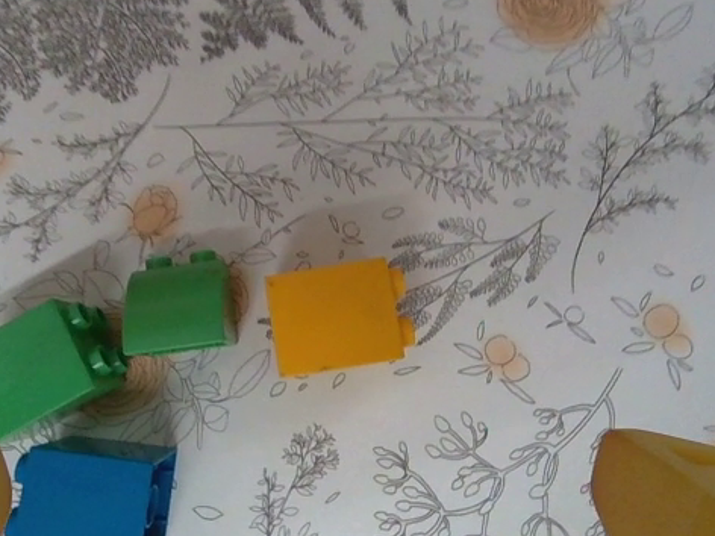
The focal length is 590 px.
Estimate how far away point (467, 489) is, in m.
0.198
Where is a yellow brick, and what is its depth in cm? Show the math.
Pixel: (337, 320)
Edge pixels: (273, 327), (394, 307)
Size in pixels = sqrt((394 - 273)^2 + (327 - 307)^2) = 123 px
Physical size ≈ 3.7 cm
Distance = focal length * physical size / size in pixels = 590 * 3.7 / 123 = 17.7 cm
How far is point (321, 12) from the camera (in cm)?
23.6
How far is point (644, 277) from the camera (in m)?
0.209
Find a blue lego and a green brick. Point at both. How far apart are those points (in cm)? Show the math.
Blue lego: at (94, 506), depth ≈ 17.2 cm
Green brick: at (46, 362), depth ≈ 18.0 cm
Offset across the image ≈ 4.4 cm
Depth offset = 18.0 - 17.2 = 0.8 cm
Straight-line distance = sqrt(offset across the image^2 + depth offset^2) = sqrt(4.4^2 + 0.8^2) = 4.5 cm
